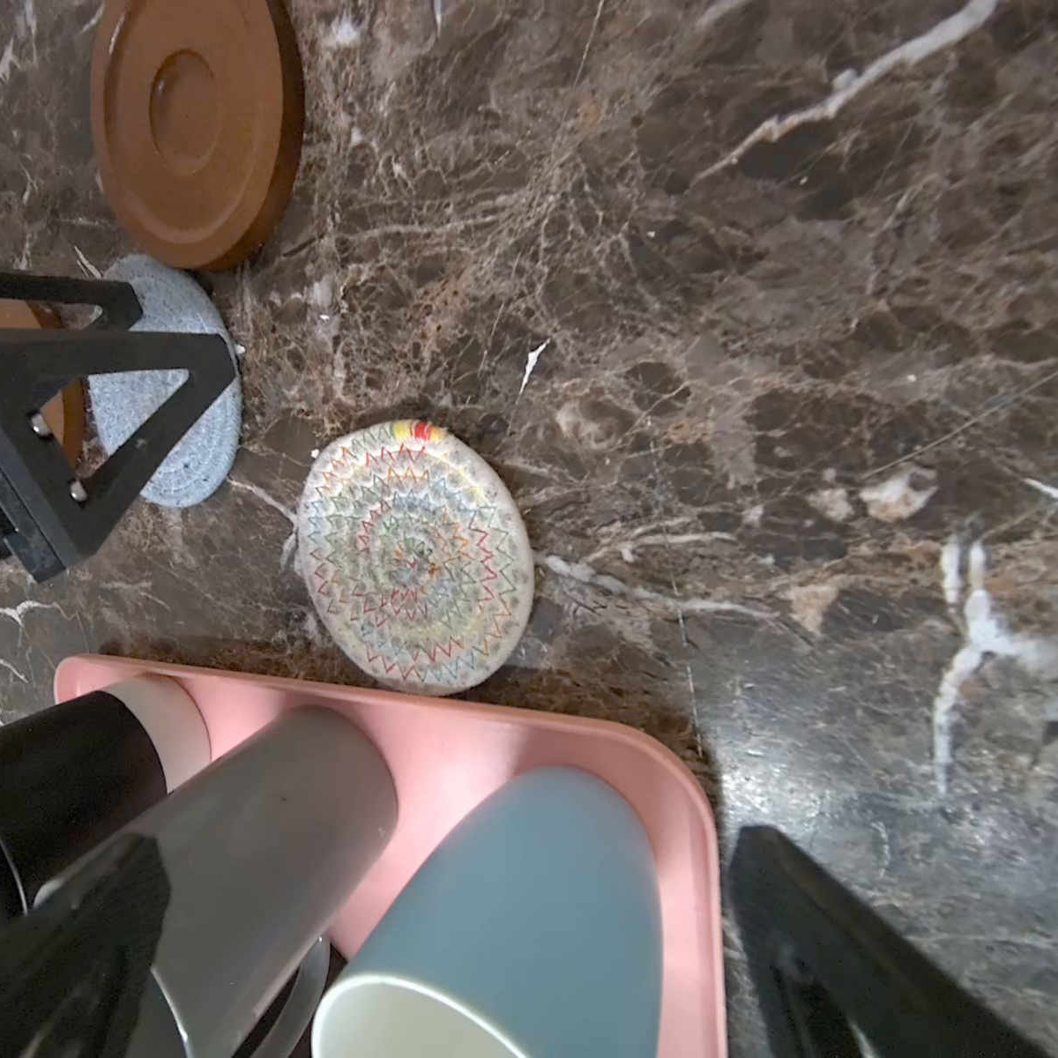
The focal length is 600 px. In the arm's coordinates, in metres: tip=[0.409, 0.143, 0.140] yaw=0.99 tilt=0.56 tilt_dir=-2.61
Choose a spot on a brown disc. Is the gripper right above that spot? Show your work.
Brown disc: pixel (193, 63)
Spot straight below the gripper: (623, 602)
Offset right in the image ~ -0.175 m
Offset up in the image ~ 0.182 m
Image right, in the arm's axes = (cos(yaw), sin(yaw)) = (cos(0.99), sin(0.99)) = (0.549, 0.836)
Image up, in the arm's axes = (-sin(yaw), cos(yaw)) = (-0.836, 0.549)
Move = offset right * image right + offset up * image up = -0.175 * (0.549, 0.836) + 0.182 * (-0.836, 0.549) = (-0.248, -0.046) m
Target = tip + move = (0.409, 0.143) + (-0.248, -0.046) = (0.161, 0.097) m
Distance to move = sqrt((-0.248)**2 + (-0.046)**2) = 0.252 m
Lined up (within 0.02 m)? 0.252 >= 0.02, so no
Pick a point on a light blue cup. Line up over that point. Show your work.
Light blue cup: pixel (510, 957)
Spot straight below the gripper: (623, 602)
Offset right in the image ~ -0.001 m
Offset up in the image ~ -0.052 m
Image right, in the arm's axes = (cos(yaw), sin(yaw)) = (cos(0.99), sin(0.99)) = (0.549, 0.836)
Image up, in the arm's axes = (-sin(yaw), cos(yaw)) = (-0.836, 0.549)
Move = offset right * image right + offset up * image up = -0.001 * (0.549, 0.836) + (-0.052) * (-0.836, 0.549) = (0.043, -0.029) m
Target = tip + move = (0.409, 0.143) + (0.043, -0.029) = (0.452, 0.114) m
Distance to move = sqrt(0.043**2 + (-0.029)**2) = 0.052 m
Lined up already (within 0.02 m)? 0.052 >= 0.02, so no
